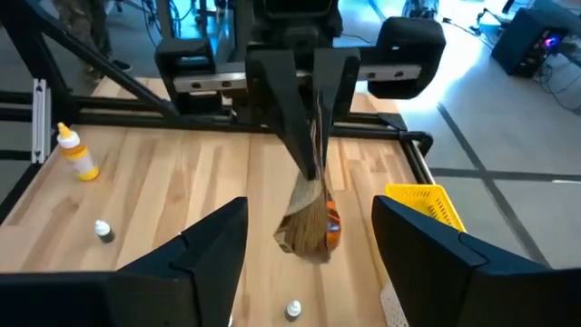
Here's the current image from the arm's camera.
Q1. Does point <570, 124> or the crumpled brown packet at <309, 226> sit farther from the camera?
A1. Point <570, 124>, by depth.

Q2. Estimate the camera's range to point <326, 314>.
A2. 0.42 m or so.

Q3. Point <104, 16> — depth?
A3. It's 2.35 m away.

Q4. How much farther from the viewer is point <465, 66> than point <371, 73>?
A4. Roughly 2.62 m farther from the camera.

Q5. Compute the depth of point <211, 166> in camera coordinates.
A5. Close to 0.58 m.

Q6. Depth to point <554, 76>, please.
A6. The depth is 2.70 m.

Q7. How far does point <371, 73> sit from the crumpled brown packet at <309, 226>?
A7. About 0.12 m.

